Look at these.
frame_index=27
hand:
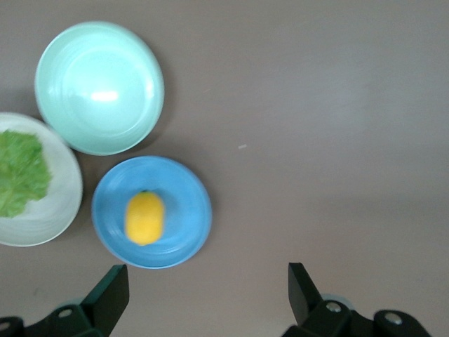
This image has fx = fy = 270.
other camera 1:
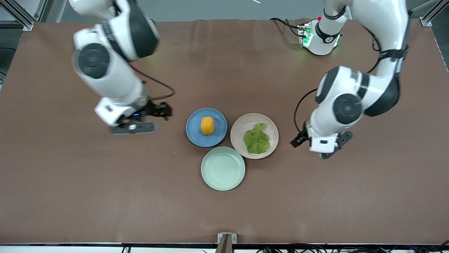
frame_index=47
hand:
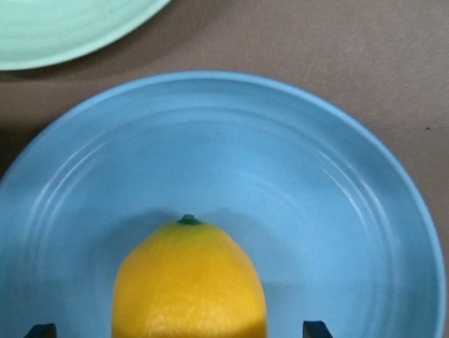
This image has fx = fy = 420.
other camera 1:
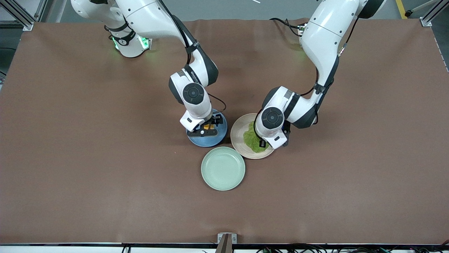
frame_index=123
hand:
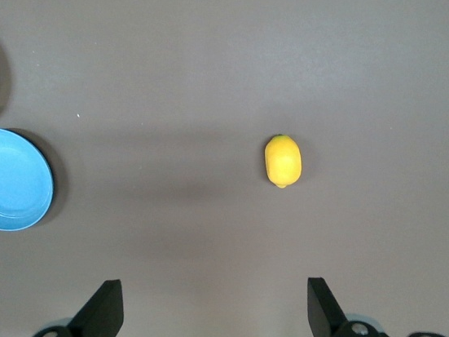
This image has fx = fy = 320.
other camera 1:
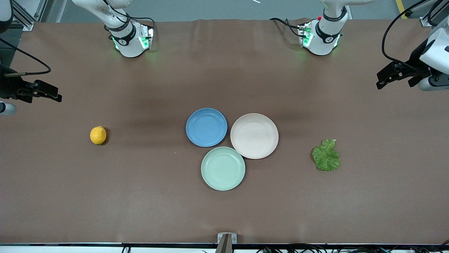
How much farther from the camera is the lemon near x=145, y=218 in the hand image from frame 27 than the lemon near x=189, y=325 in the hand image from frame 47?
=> 28.2 centimetres
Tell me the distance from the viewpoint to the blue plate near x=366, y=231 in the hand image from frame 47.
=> 18.1 centimetres
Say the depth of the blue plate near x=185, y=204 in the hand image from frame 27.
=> 46.8 centimetres
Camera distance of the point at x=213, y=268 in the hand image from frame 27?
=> 49.9 centimetres
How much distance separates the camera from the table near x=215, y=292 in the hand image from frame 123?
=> 64.5 centimetres
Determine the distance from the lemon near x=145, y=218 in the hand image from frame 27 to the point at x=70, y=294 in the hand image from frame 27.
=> 26.0 centimetres
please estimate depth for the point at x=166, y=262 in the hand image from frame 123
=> 63.7 centimetres
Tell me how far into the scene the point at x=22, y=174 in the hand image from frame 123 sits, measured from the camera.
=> 60.5 centimetres
